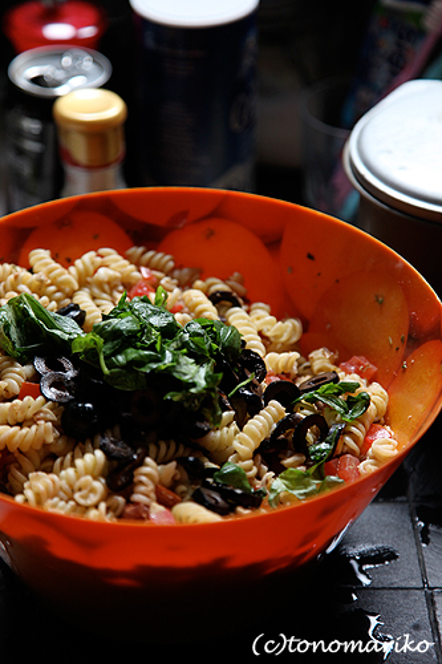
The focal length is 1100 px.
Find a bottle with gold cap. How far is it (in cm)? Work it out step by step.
Location: (90, 140)
Edges: (89, 88), (92, 190)
Size in the image = sqrt((92 - 89)^2 + (190 - 88)^2) = 102 px
True size: about 5.7 cm
Distance = focal length * true size / size in the image = 1100 * 5.7 / 102 = 61.5 cm
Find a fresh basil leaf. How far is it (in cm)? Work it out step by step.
Location: (299, 485)
Edges: (270, 489), (343, 481)
Size in the image = sqrt((343 - 270)^2 + (489 - 481)^2) = 73 px
True size: about 3.0 cm
Distance = focal length * true size / size in the image = 1100 * 3.0 / 73 = 45.2 cm
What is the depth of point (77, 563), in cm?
41.9
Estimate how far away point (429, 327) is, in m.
0.485
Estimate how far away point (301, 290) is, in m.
0.557
